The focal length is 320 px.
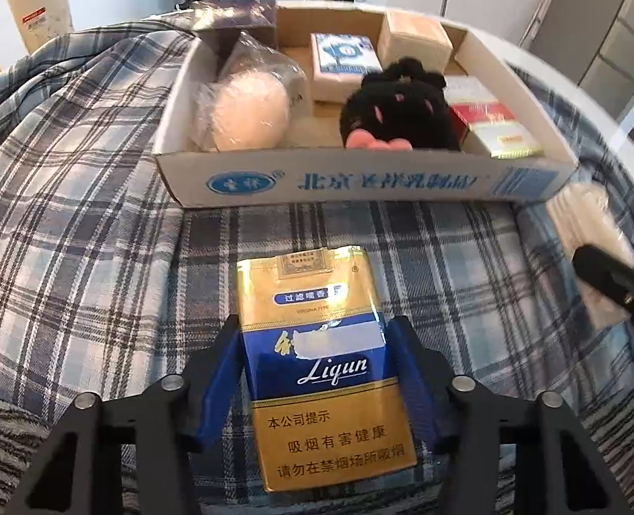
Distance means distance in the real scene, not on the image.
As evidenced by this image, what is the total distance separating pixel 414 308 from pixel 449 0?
1.580 meters

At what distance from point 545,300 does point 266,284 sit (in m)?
0.144

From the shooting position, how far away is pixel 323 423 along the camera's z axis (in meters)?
0.093

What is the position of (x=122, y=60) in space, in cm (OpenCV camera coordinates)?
(-17.2, -17.0, 19.7)

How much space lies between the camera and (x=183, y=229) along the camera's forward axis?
146 millimetres

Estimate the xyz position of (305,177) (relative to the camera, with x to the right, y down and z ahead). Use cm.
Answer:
(-0.5, -3.5, 13.7)

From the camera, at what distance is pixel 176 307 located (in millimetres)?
129

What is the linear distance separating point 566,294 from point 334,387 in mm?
146

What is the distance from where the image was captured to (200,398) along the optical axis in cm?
7.2

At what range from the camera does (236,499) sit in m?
0.093

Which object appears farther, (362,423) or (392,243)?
(392,243)

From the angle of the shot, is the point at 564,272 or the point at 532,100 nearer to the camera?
the point at 564,272

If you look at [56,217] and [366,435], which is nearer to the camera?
[366,435]

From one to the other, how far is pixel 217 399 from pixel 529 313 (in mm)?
157

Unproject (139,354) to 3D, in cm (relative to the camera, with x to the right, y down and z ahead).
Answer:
(-7.5, 4.2, 11.5)

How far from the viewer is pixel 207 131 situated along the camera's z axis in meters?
0.137

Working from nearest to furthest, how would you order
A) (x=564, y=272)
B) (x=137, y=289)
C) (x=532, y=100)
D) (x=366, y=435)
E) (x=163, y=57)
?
(x=366, y=435) → (x=137, y=289) → (x=564, y=272) → (x=532, y=100) → (x=163, y=57)

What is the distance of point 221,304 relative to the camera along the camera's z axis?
0.433ft

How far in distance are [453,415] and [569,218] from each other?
0.117 m

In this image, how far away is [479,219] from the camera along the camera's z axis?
0.552ft

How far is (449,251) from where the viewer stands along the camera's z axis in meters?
0.156

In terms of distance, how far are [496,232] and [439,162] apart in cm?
6.6

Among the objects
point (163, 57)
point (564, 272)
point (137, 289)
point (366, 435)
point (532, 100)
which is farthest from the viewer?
point (163, 57)
